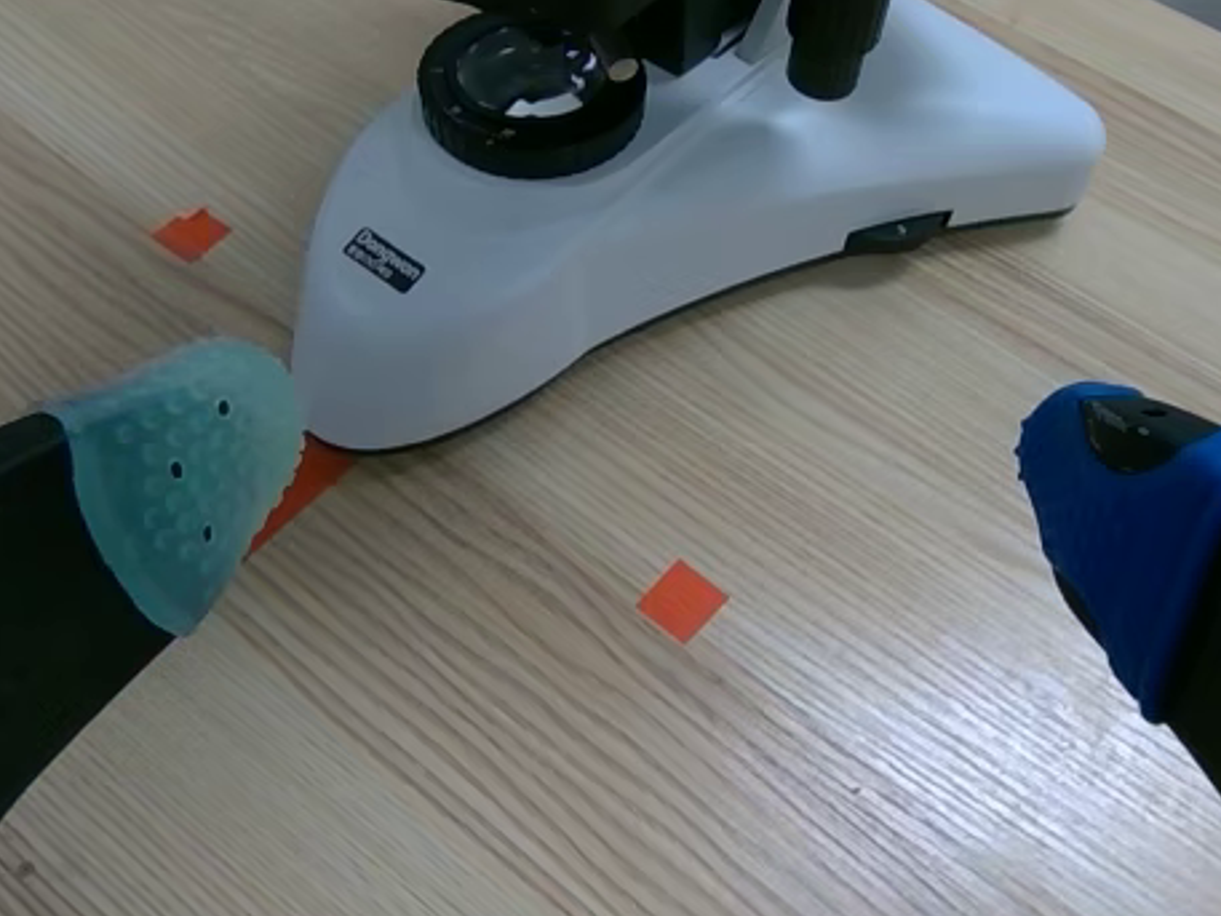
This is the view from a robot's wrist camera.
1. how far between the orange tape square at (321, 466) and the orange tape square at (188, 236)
Around 10.8 centimeters
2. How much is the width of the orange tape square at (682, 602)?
Around 1.9 centimeters
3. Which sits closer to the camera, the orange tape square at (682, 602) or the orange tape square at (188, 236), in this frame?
The orange tape square at (682, 602)
